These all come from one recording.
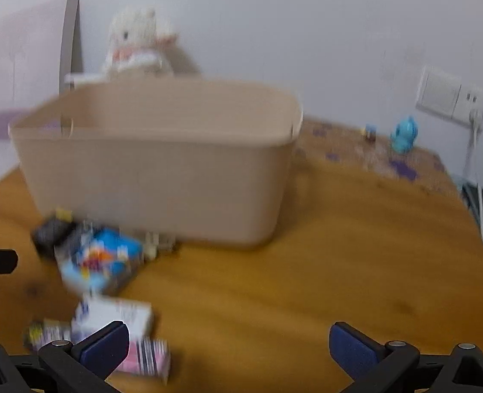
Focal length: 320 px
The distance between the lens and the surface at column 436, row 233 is 15 inches.
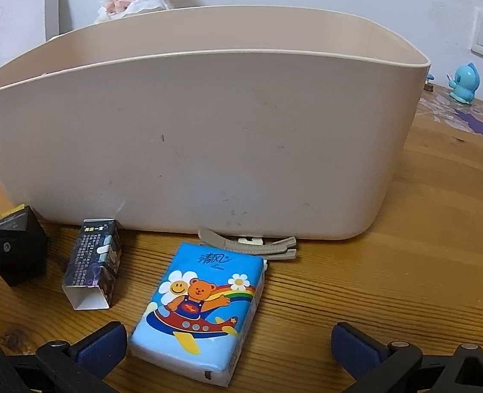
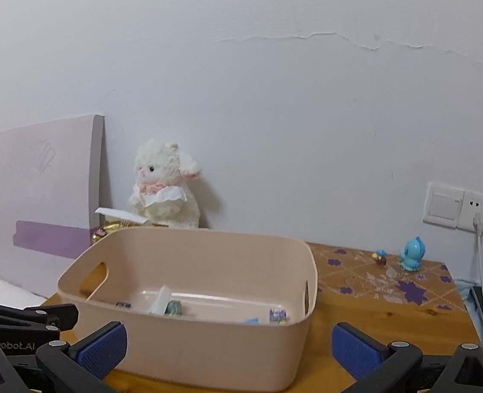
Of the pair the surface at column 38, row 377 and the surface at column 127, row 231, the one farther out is the surface at column 127, row 231.
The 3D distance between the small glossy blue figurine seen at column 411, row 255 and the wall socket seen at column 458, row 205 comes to 7 inches.
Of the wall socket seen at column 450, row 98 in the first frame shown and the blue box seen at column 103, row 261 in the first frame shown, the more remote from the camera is the wall socket.
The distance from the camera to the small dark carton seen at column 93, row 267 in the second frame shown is 6 inches.
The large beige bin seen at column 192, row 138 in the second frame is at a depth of 6 inches.
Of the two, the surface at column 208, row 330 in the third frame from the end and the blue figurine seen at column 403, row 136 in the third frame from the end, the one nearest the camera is the surface at column 208, row 330 in the third frame from the end.
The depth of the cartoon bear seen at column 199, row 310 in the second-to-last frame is 6 inches.
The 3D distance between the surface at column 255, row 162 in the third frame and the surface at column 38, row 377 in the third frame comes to 26 inches.
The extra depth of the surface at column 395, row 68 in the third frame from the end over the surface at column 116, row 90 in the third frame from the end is 6 inches.
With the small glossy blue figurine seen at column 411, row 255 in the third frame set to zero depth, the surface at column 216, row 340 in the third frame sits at -12 inches.
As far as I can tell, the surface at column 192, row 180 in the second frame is 6 inches from the camera.
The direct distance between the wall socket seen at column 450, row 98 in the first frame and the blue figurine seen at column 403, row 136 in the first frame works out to 6 inches.
